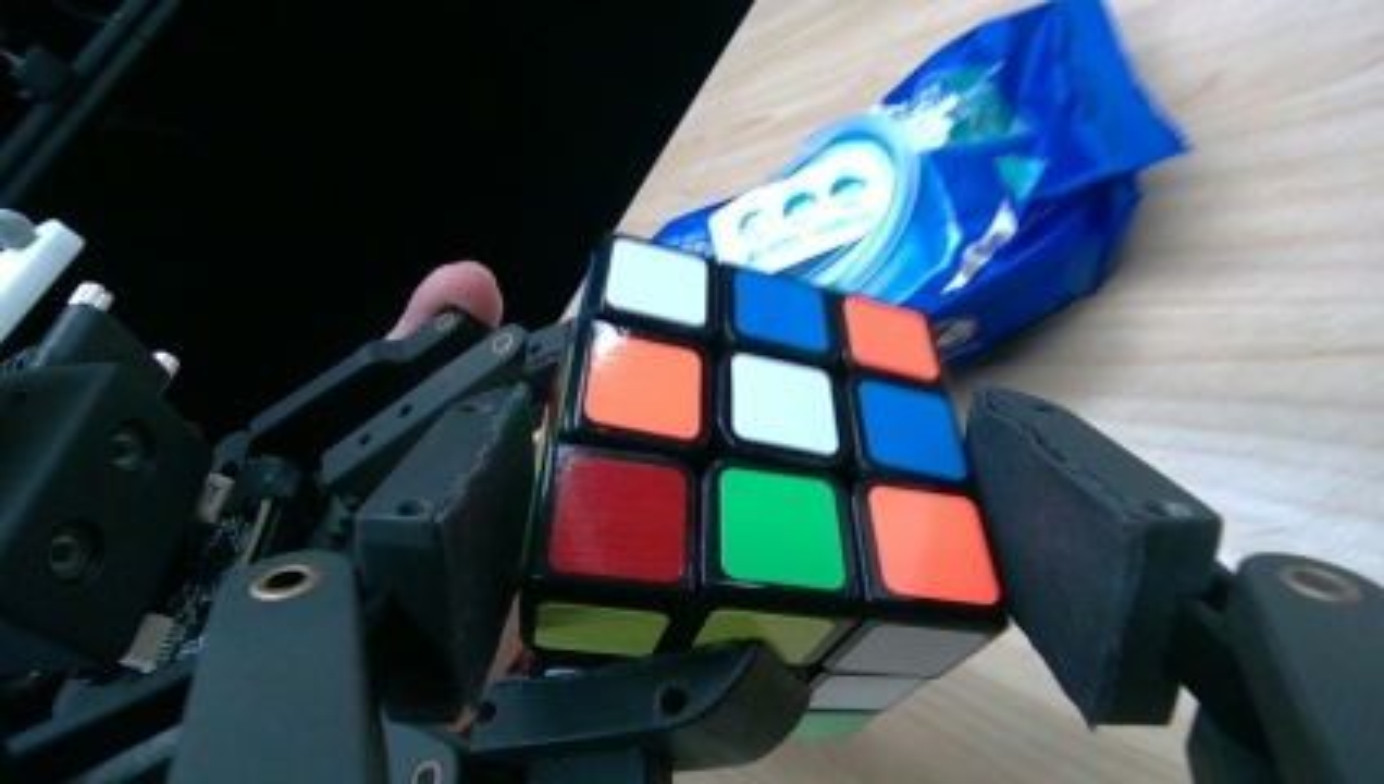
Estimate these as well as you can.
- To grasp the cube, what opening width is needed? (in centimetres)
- Approximately 5.3 cm
